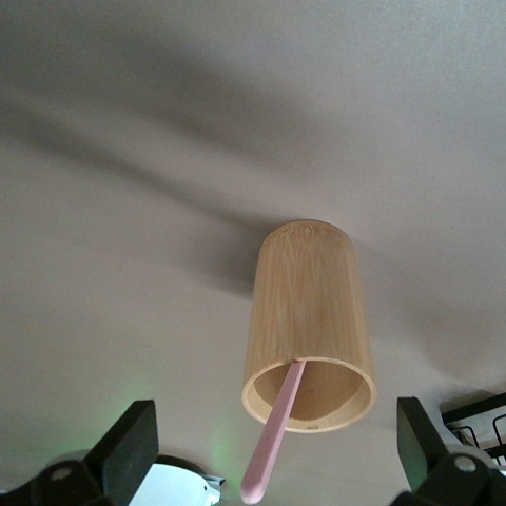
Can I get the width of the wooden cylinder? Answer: Approximately 7.3 centimeters
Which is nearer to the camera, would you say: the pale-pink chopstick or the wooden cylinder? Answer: The pale-pink chopstick
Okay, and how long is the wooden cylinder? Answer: Approximately 14.6 centimeters
